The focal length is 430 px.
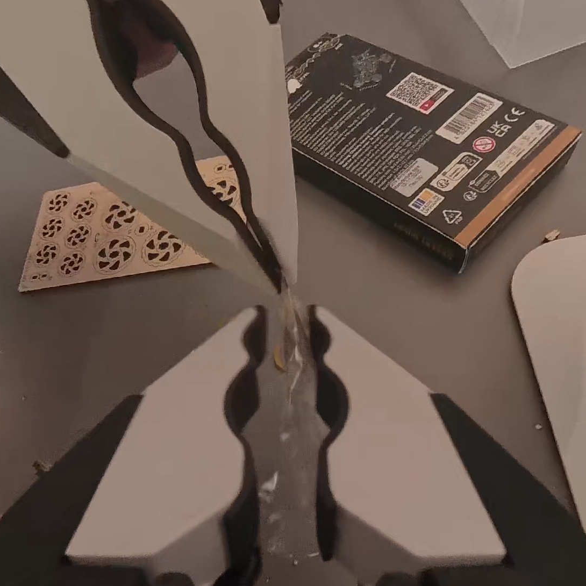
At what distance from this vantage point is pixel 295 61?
0.32 metres

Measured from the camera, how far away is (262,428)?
0.22 m

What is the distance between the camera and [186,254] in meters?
0.28

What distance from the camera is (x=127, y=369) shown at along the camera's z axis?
254 mm

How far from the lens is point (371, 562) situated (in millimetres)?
64

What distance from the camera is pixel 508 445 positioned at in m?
0.19

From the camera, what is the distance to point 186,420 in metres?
0.08

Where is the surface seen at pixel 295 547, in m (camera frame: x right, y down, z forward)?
(0.001, 0.119, 0.184)

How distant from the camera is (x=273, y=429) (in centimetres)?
21.5

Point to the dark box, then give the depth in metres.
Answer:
(432, 149), 0.252 metres

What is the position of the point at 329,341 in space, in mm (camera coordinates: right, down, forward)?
(10, 14, 113)

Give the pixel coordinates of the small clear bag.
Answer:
(290, 422)
